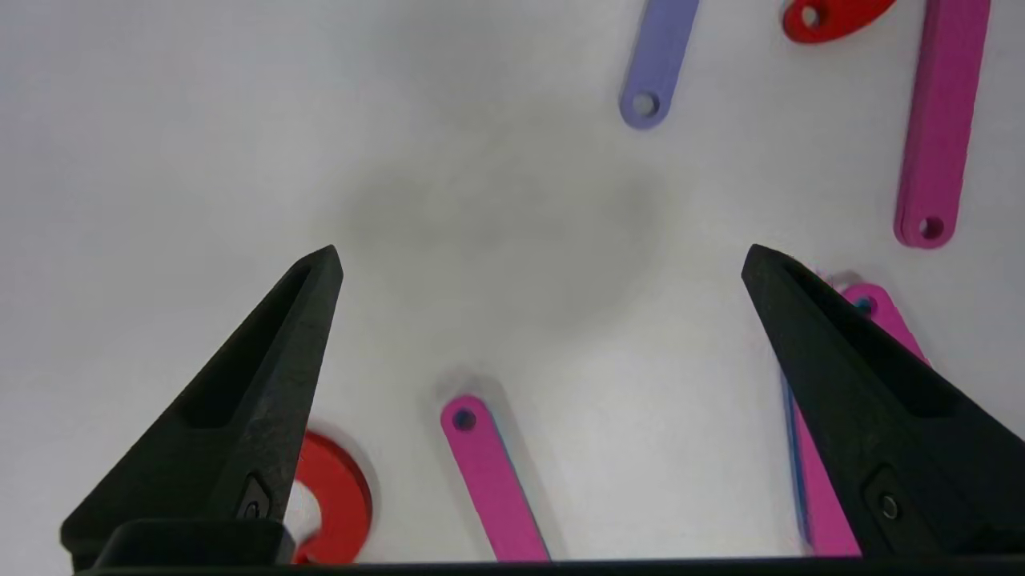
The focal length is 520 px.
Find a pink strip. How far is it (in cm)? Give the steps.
Position in the image: (475, 442)
Edge pixels: (469, 493), (514, 474)
Size in the image = sqrt((514 - 469)^2 + (493 - 474)^2) = 49 px
True size ≈ 2.1 cm
Distance from the camera = focal length * true size / size in the image = 520 * 2.1 / 49 = 22.3 cm
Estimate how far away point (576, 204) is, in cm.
21.0
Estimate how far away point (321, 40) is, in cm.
20.9
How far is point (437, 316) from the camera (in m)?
0.217
